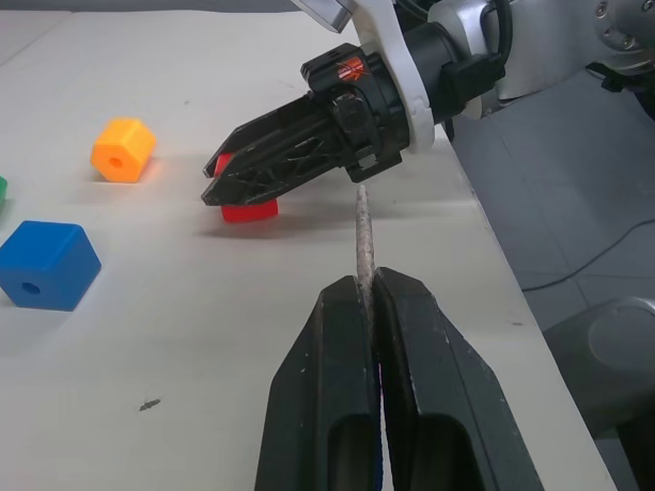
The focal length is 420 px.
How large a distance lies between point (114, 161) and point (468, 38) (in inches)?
8.15

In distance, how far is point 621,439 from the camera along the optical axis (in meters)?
0.361

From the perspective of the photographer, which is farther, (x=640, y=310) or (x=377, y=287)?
(x=640, y=310)

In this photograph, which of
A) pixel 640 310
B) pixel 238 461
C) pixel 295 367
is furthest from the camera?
pixel 640 310

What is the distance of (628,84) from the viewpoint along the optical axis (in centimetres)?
22.8

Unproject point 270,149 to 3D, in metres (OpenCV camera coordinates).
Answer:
(-0.026, -0.045, 0.196)

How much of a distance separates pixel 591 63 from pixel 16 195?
1.093ft

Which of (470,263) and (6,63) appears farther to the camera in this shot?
(6,63)

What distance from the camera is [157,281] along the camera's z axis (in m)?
0.205

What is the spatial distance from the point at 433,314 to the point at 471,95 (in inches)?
6.23

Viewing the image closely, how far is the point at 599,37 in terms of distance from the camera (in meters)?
0.198

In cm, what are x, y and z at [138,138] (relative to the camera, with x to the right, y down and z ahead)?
(-11.6, -6.6, 25.7)

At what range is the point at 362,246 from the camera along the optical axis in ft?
0.362

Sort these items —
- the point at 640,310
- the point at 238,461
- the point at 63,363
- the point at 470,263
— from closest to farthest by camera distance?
the point at 238,461, the point at 63,363, the point at 470,263, the point at 640,310

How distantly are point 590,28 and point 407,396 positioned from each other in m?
0.214

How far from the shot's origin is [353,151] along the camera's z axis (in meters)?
0.202

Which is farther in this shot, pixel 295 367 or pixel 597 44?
pixel 597 44

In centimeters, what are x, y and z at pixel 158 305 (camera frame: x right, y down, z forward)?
(-7.8, 2.8, 19.4)

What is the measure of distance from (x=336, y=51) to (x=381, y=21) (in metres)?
0.028

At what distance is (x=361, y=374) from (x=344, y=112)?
0.471 feet

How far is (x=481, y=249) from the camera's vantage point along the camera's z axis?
0.224 meters

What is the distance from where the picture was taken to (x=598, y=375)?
1.098 ft

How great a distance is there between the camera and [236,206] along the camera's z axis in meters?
0.222
